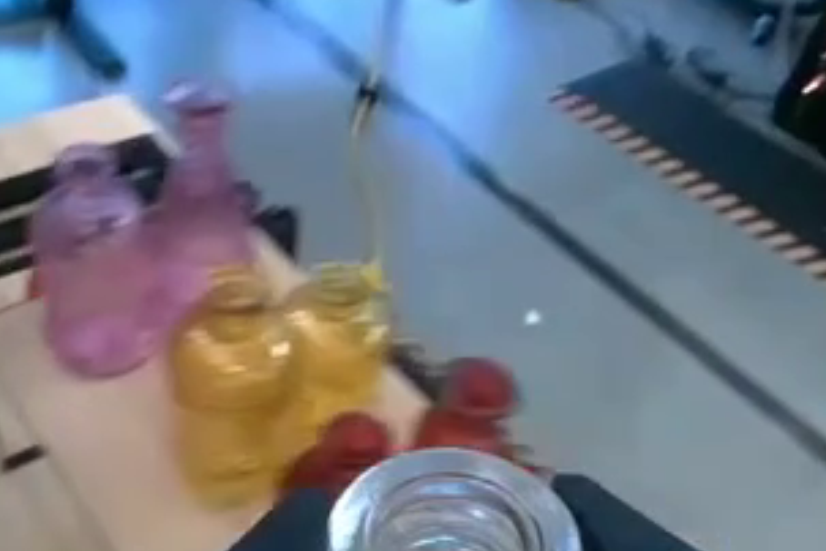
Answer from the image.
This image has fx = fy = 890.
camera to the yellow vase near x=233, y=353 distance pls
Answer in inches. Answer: 15.6 inches
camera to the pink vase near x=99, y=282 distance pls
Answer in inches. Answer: 18.3 inches
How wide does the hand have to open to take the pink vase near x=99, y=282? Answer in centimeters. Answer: 6.1 centimeters
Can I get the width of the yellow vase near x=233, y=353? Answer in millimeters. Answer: 54 millimeters
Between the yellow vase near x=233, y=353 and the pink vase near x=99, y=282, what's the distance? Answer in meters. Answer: 0.111 meters
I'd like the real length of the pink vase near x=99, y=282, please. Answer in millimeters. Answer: 123 millimeters
